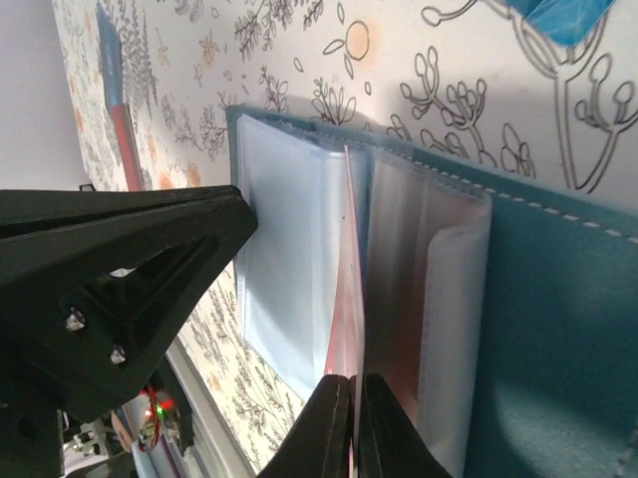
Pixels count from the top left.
What's the camera's distance to the surface at <314, 339> in cm?
~13.9 centimeters
Can you tell me whether the surface at <198, 445> or the surface at <225, 432> is closer to the camera?
the surface at <225, 432>
Which sits further from the lens, the surface at <259, 444> or the surface at <485, 106>?
the surface at <259, 444>
Guess how far the surface at <478, 189> is from the lens. In cm, please.
~8.5 centimeters
What distance is the surface at <83, 87> from the camera at in cm?
~44.4 centimeters
